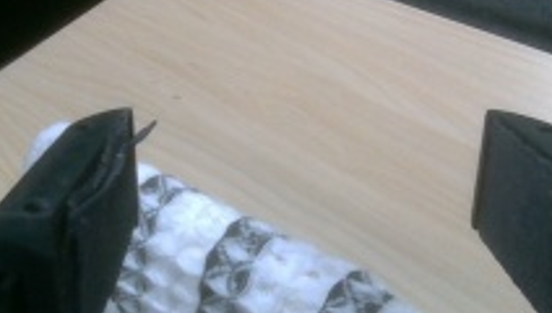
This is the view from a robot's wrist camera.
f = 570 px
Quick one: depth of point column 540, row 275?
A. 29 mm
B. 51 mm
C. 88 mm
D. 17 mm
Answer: C. 88 mm
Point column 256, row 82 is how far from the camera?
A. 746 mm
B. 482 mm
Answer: B. 482 mm
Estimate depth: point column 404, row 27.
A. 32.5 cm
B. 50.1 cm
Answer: B. 50.1 cm
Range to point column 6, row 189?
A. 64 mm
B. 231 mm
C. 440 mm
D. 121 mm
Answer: C. 440 mm
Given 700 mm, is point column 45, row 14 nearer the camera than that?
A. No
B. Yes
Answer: A. No
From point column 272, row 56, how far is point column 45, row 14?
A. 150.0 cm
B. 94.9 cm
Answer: B. 94.9 cm
